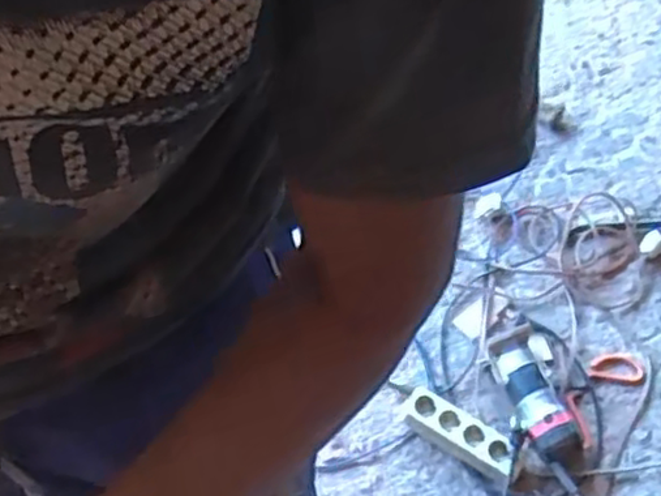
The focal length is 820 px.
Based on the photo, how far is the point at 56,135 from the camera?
10.24 inches

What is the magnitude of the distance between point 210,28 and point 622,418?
1.251 meters

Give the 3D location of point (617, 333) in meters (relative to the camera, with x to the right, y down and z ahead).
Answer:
(0.490, 0.146, 1.390)

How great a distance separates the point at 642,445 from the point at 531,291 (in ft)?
1.035

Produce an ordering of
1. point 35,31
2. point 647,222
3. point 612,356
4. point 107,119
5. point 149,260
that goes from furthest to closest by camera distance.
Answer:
point 647,222 > point 612,356 > point 149,260 > point 107,119 > point 35,31

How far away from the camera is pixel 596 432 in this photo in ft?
4.348

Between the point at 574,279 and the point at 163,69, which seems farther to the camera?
the point at 574,279

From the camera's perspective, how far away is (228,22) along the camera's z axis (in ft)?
0.800

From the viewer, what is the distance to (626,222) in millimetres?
1497

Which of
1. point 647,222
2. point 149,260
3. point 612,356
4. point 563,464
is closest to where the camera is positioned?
point 149,260

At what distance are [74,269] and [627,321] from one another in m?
1.210

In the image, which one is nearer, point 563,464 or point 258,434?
point 258,434

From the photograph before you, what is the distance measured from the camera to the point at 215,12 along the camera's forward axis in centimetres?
24.0

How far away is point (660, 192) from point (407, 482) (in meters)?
0.738

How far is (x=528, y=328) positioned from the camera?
4.469 ft

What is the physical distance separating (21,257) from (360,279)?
143mm

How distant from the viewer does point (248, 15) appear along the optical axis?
243 millimetres

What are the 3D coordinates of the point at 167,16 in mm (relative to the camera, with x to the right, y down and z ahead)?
(-46, -66, 237)

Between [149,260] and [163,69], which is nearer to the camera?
[163,69]

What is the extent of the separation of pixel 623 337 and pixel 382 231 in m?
1.143

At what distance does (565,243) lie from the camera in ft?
4.843

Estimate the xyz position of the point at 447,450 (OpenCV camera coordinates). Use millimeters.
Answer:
(184, 318, 1288)

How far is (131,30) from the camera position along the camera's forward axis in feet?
0.784
